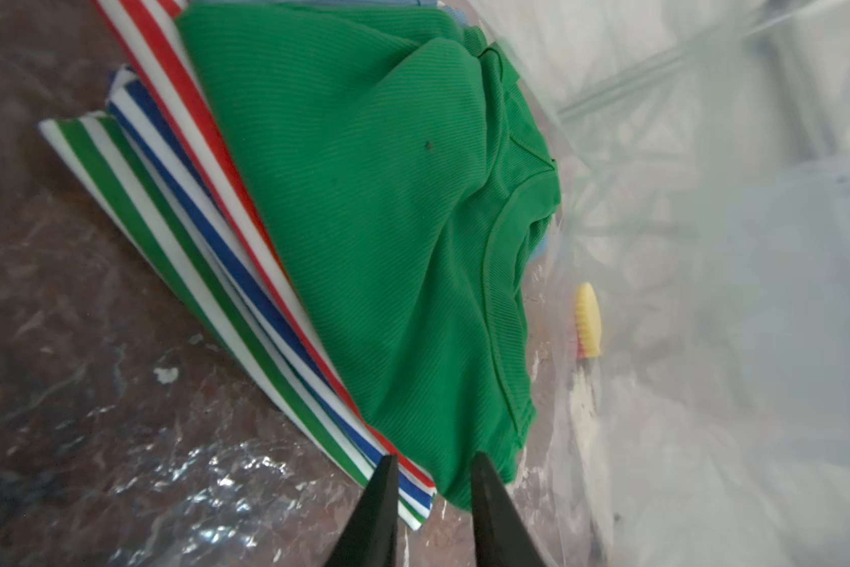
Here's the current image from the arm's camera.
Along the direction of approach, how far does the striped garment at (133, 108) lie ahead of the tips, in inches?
It's 1.7in.

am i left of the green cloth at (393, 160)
No

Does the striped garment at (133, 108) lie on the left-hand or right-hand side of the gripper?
From what I can see, left.

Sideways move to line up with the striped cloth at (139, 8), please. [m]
Maybe 0.075m left.

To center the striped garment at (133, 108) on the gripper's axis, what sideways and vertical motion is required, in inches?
Shift 3.3in left and 3.3in up.

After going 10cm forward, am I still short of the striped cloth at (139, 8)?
No

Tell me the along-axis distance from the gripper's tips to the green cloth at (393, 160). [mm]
Around 74mm forward.

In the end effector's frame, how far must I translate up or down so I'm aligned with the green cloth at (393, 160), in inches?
It's 2.6in up in the gripper's frame.

